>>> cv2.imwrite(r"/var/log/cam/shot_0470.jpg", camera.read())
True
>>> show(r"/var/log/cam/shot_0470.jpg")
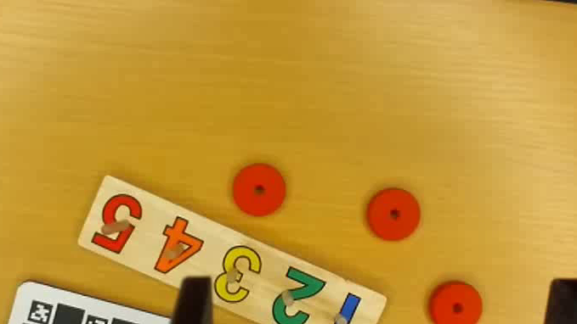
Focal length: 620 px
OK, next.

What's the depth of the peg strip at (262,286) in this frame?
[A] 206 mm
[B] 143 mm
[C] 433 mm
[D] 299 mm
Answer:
C
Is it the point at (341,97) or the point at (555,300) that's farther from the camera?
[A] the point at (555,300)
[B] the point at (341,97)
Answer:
B
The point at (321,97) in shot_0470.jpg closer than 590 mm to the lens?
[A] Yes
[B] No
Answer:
A
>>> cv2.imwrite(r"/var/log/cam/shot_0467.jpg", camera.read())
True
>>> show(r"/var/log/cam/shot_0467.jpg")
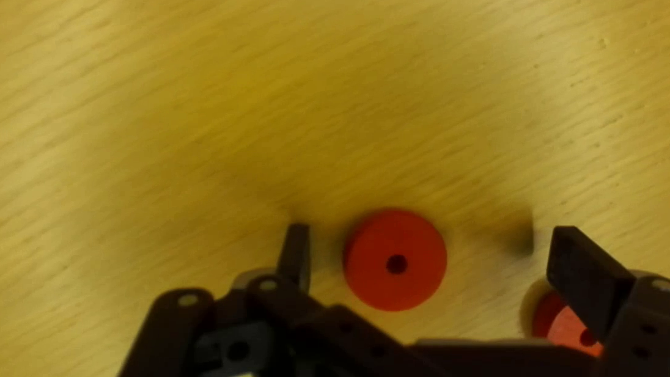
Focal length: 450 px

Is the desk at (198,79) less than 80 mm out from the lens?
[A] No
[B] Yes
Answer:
A
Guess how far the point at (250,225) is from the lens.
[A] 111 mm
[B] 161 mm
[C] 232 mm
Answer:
B
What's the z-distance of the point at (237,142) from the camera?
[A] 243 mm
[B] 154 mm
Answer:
B
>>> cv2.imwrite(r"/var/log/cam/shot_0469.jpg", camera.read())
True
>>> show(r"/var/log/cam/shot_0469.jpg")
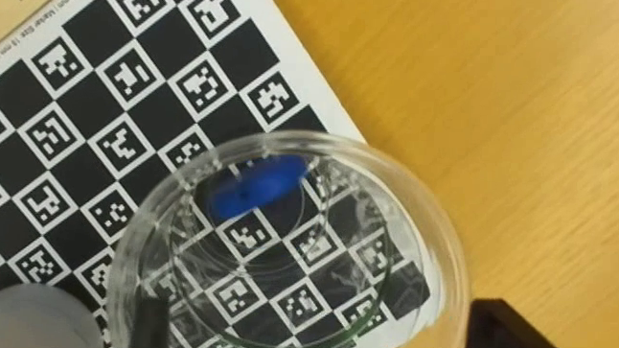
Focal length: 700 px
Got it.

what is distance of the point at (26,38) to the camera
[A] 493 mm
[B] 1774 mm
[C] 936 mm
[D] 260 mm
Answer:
D
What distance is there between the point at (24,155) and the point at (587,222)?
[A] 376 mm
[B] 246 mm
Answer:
B
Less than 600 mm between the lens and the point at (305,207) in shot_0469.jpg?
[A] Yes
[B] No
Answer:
A
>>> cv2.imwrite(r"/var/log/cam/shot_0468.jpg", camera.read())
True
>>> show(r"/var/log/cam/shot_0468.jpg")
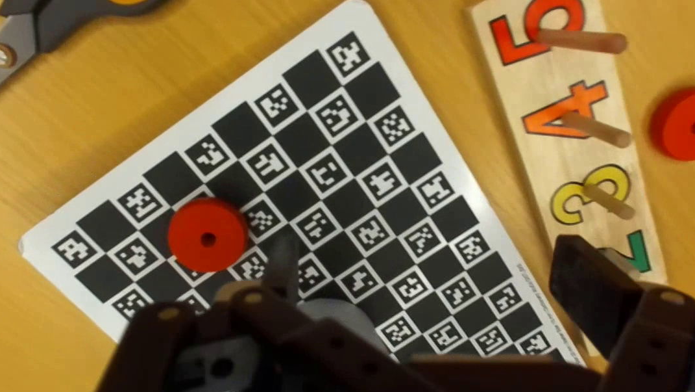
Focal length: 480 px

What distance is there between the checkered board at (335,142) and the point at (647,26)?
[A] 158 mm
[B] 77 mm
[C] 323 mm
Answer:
A
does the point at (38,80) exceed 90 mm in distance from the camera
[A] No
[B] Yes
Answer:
B
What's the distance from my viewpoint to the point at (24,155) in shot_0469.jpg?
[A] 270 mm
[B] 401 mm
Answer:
A
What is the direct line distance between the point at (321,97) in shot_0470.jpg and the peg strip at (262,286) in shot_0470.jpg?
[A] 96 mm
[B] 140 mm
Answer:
B
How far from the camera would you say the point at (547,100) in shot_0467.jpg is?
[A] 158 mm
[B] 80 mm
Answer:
A
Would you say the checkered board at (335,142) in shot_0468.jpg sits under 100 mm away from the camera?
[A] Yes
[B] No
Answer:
B
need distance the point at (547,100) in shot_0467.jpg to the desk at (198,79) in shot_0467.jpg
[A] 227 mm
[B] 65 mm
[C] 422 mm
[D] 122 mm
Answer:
D
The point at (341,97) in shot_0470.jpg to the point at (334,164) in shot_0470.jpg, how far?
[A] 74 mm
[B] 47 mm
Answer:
B
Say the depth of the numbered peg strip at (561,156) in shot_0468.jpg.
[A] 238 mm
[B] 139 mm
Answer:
A
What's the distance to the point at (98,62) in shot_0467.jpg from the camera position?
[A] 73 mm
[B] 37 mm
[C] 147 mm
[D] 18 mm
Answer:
C
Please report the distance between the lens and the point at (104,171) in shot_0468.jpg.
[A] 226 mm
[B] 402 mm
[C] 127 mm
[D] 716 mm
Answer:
A
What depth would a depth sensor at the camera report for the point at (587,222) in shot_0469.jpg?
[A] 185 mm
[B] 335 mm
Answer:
B
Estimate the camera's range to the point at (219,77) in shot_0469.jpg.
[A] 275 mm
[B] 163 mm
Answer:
A
